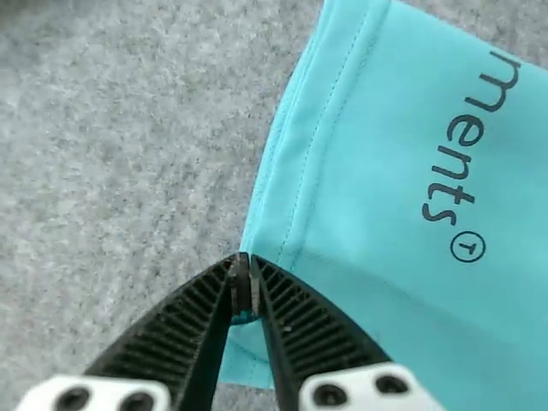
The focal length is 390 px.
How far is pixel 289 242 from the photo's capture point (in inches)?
5.35

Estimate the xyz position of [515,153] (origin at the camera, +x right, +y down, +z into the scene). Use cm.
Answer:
(9.0, -1.7, 14.1)

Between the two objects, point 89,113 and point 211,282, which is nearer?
point 211,282

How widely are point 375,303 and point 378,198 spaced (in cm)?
3.7

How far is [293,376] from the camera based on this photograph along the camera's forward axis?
0.080m

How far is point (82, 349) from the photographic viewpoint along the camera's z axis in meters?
0.145

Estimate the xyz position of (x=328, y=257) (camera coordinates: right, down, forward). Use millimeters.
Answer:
(23, 20, 137)

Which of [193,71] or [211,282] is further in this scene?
[193,71]

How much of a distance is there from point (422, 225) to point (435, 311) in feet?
0.100

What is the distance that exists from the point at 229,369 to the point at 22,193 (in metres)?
0.102

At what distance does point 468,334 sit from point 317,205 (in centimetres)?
7.0

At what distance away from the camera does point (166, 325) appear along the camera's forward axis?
9.4 centimetres

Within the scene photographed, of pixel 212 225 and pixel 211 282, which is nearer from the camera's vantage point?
pixel 211 282

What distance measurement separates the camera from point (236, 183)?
0.488 feet

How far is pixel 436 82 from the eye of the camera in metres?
0.141

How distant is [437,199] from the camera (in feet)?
0.457

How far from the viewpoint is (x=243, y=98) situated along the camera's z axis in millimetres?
151

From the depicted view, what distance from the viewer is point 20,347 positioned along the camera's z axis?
0.145 metres

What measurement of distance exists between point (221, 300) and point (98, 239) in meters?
0.066

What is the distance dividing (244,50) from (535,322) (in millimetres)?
146

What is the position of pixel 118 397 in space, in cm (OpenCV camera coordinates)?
(-2.6, 3.6, 7.1)
